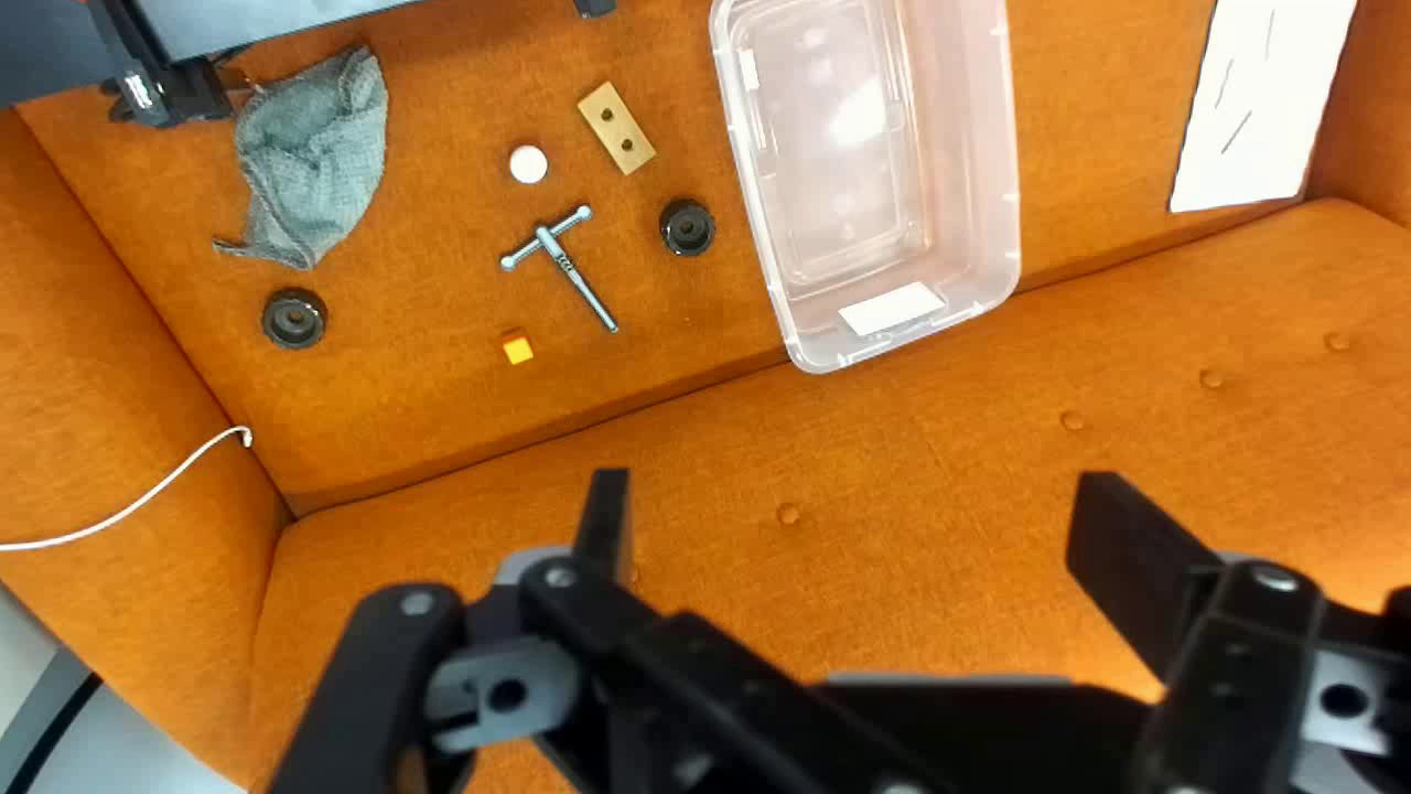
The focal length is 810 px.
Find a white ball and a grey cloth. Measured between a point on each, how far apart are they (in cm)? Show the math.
White ball: pixel (526, 161), depth: about 80.1 cm
Grey cloth: pixel (311, 128), depth: about 74.6 cm
Offset across the image: about 18.6 cm
Depth offset = 80.1 - 74.6 = 5.5 cm
Straight-line distance = sqrt(offset across the image^2 + depth offset^2) = sqrt(18.6^2 + 5.5^2) = 19.4 cm
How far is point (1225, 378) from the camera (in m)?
0.762
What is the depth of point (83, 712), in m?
0.845
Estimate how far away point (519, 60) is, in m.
0.777
